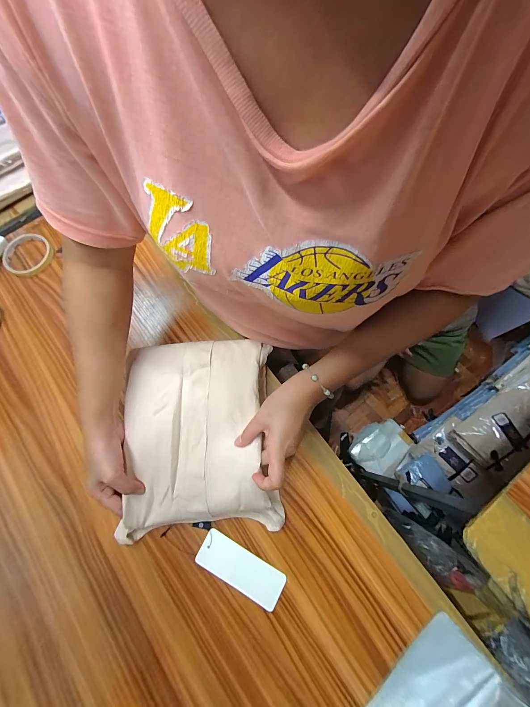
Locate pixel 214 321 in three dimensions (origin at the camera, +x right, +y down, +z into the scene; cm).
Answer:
(-8.7, -5.4, 48.6)

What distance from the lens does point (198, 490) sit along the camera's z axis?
0.36m

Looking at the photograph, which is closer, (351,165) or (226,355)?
(351,165)

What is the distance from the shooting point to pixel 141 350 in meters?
0.43

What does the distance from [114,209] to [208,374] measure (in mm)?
228

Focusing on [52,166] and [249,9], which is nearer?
[249,9]

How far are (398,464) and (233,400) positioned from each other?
40.21 inches

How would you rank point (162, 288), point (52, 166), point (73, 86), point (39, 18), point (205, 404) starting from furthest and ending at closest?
point (162, 288) > point (205, 404) > point (52, 166) > point (73, 86) > point (39, 18)

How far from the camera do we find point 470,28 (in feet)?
0.36

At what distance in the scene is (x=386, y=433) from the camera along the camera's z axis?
1211mm

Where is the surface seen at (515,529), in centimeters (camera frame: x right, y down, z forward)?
(33.9, 23.9, 38.5)

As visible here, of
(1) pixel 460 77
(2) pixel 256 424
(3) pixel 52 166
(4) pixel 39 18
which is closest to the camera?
(1) pixel 460 77

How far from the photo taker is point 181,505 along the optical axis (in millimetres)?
372

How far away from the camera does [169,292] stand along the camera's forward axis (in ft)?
1.67

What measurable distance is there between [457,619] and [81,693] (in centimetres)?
47.7

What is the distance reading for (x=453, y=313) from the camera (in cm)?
29.7

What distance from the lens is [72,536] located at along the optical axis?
0.40m

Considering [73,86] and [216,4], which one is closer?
[216,4]

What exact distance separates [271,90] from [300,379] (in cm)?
26.0

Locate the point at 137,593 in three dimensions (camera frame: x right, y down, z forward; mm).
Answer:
(-170, 321, 379)

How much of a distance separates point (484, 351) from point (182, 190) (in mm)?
1526

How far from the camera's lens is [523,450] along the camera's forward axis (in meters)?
0.92

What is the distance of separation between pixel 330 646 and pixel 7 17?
617mm
